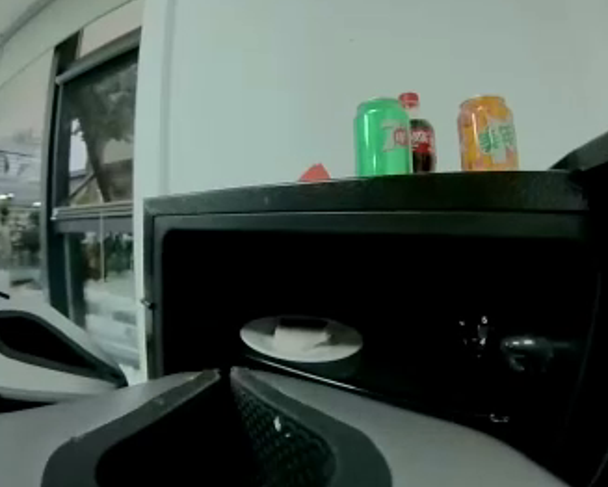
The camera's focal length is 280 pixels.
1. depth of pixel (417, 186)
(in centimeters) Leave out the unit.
15
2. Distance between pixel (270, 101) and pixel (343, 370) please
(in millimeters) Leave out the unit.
554
